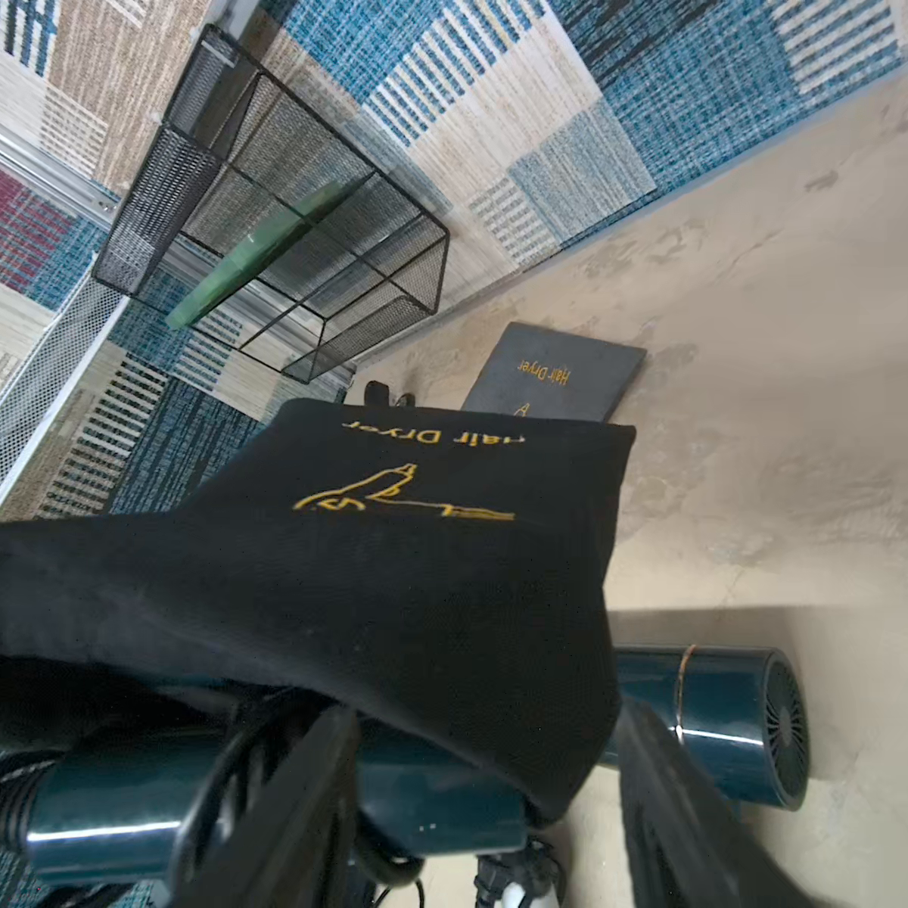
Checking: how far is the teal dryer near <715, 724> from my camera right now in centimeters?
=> 24.8 cm
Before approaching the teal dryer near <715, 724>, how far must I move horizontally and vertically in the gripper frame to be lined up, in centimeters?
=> right by 10.9 cm / down by 13.5 cm
